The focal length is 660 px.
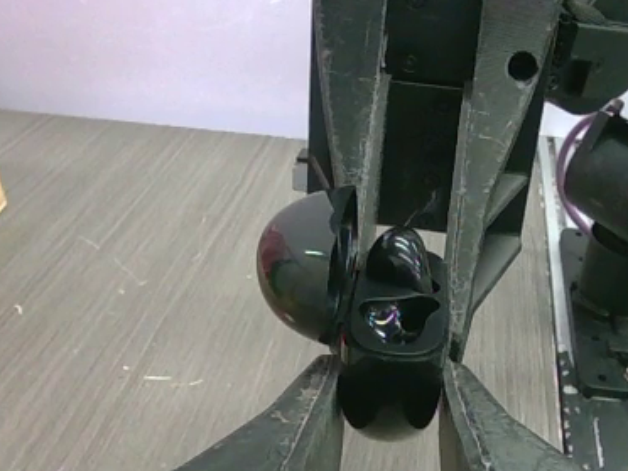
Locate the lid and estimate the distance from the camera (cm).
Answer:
[301, 269], 12.6 cm

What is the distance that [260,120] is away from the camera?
2.614ft

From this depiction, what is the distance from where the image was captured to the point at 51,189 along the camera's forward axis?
0.664 m

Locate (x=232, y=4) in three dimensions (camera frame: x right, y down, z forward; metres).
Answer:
(-0.083, -0.242, 0.736)

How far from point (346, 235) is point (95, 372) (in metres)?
0.366

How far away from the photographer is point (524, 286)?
0.519 metres

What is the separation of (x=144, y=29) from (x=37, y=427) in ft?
1.632

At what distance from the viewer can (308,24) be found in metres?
0.727

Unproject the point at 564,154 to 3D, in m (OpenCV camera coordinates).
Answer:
(0.192, -0.062, 0.496)

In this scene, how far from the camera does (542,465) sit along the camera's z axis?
0.264 feet

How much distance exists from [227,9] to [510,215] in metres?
0.597

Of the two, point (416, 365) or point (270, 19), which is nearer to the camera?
point (416, 365)

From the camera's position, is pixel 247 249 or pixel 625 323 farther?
pixel 247 249

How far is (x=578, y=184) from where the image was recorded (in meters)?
0.432

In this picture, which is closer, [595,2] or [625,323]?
[595,2]

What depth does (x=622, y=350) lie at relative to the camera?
0.433 m

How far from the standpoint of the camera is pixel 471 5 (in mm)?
187

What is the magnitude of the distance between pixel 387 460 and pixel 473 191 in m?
0.260
